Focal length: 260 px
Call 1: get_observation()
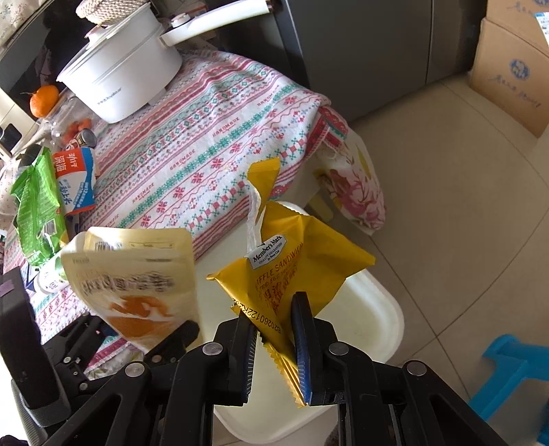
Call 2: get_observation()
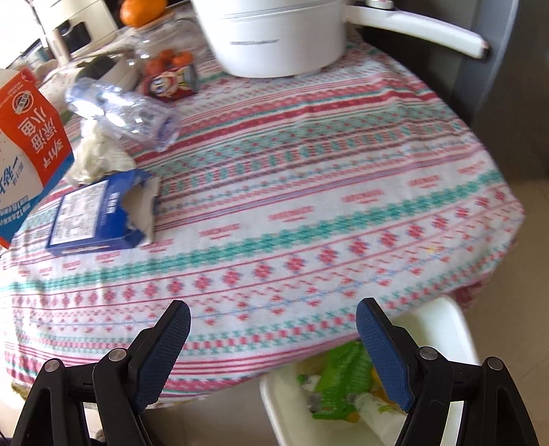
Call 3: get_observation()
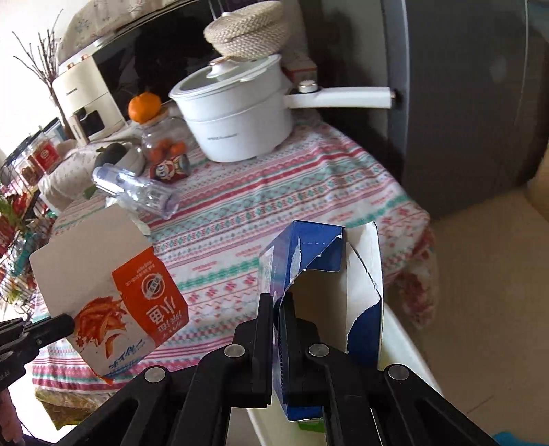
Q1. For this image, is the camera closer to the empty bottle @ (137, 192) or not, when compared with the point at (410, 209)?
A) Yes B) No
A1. B) No

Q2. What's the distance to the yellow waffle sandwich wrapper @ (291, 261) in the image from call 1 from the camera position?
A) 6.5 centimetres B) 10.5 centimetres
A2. B) 10.5 centimetres

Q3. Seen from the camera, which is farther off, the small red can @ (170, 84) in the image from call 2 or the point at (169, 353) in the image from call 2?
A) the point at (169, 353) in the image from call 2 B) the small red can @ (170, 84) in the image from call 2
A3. B) the small red can @ (170, 84) in the image from call 2

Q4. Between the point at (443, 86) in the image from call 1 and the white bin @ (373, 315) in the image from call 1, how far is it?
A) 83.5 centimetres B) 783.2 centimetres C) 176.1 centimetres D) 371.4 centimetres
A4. A) 83.5 centimetres

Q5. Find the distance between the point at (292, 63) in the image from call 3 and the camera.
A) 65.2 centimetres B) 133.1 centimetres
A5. A) 65.2 centimetres

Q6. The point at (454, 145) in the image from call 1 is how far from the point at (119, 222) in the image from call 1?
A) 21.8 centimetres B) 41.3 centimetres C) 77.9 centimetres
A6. C) 77.9 centimetres

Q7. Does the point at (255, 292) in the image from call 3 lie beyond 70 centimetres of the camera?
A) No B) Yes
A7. A) No

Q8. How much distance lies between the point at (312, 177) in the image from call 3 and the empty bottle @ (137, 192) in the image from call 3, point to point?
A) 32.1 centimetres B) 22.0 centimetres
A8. A) 32.1 centimetres

